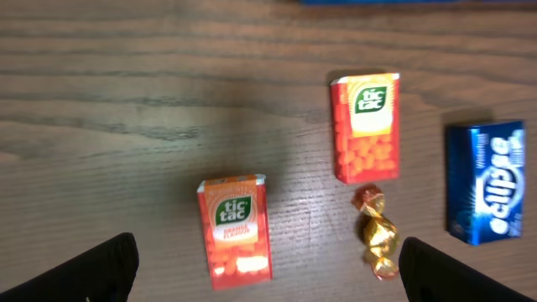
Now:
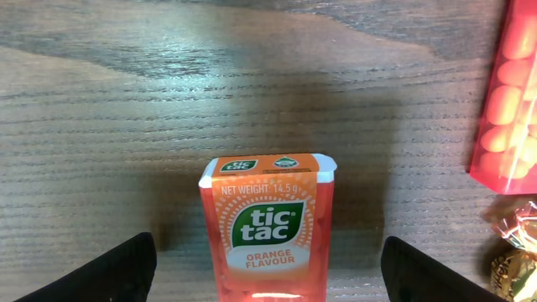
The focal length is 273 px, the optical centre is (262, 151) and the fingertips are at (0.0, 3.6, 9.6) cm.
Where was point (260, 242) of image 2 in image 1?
[230, 221]
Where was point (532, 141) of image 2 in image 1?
[357, 158]
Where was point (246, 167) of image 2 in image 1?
[221, 181]
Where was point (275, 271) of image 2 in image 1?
[240, 239]
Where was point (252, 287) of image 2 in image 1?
[228, 251]
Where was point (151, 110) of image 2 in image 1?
[169, 157]
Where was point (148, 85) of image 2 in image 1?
[168, 144]
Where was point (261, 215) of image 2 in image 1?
[230, 205]
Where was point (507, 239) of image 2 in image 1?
[363, 212]
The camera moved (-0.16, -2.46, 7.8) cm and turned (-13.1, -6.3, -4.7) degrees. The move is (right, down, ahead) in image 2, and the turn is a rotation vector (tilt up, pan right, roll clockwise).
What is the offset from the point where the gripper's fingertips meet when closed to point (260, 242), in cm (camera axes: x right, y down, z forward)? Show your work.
Same point in image 1: (230, 221)
Lens distortion: small
Without the rotation = (230, 221) rotated by (13.1, 6.3, 4.7) degrees = (258, 155)
Parallax in y = 155 - 242 = -87 px
Pixels from centre = 155 - 151 = 4 px
Depth = (focal length * move down - pixels from centre * move ahead) / parallax = (273 * (-2.46) - 4 * 7.8) / (-87) = (-671.58 - 31.2) / (-87) = -702.78 / (-87) = 8.1 cm
Right of the camera = (x - centre x) * depth / focal length = (260 - 262) * 8.1 / 273 = -0.1 cm
Down from the camera = (y - centre y) * depth / focal length = (242 - 151) * 8.1 / 273 = 2.7 cm
Offset = (right, down, depth) - fingertips = (-0.1, 2.7, 8.1) - (0.0, 3.6, 9.6) = (-0.1, -0.9, -1.5) cm
Between the fingers? maybe
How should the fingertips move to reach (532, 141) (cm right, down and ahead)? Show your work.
Same point in image 1: (357, 158)
Lens distortion: small
Without the rotation = (357, 158) rotated by (13.1, 6.3, 4.7) degrees = (396, 103)
Parallax in x = 396 - 532 = -136 px
Pixels from centre = 396 - 262 = 134 px
Depth = (focal length * move right - pixels from centre * move ahead) / parallax = (273 * (-0.16) - 134 * 7.8) / (-136) = (-43.68 - 1045.2) / (-136) = -1088.88 / (-136) = 8.0 cm
Right of the camera = (x - centre x) * depth / focal length = (532 - 262) * 8.0 / 273 = 7.9 cm
Down from the camera = (y - centre y) * depth / focal length = (141 - 151) * 8.0 / 273 = -0.3 cm
Offset = (right, down, depth) - fingertips = (7.9, -0.3, 8.0) - (0.0, 3.6, 9.6) = (7.9, -3.9, -1.6) cm
Between the fingers? no
